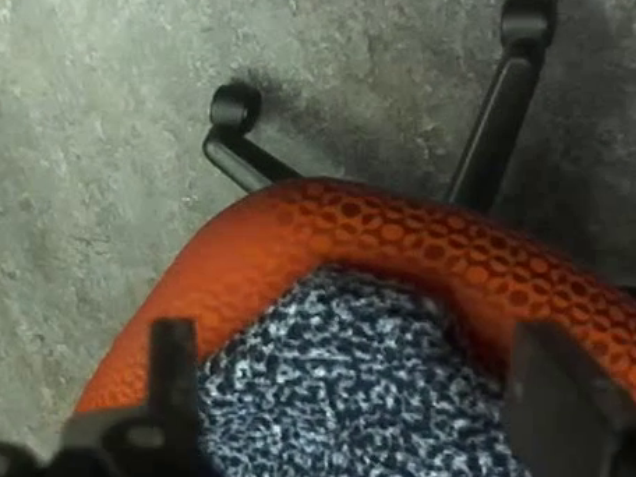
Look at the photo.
[request] distance from camera to point (106, 70)? Round it.
[reply] About 127 centimeters.
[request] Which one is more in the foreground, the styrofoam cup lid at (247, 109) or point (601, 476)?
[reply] I can't tell, because I don't see any styrofoam cup lid.
[request] distance from point (481, 374) to point (10, 7)? Round it.
[reply] About 88 centimeters.
[request] Find the speckled blue-grey cloth and give the pixel.
[reply] (406, 442)
